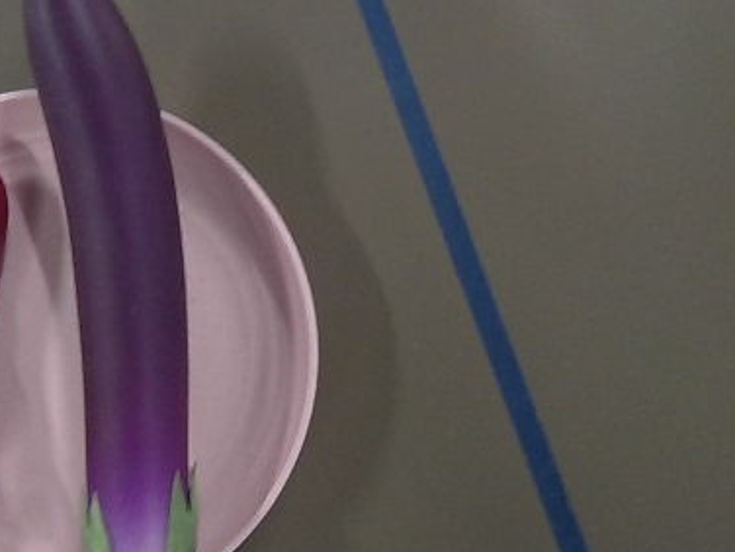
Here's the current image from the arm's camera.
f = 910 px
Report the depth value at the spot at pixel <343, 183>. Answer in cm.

36.1 centimetres.

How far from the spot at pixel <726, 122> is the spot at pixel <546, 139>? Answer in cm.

6.7 centimetres.

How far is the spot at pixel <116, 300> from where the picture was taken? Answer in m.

0.298 metres.

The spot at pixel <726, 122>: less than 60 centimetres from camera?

Yes.

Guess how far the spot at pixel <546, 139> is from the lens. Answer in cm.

36.2 centimetres.

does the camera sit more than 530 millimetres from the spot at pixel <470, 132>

No.

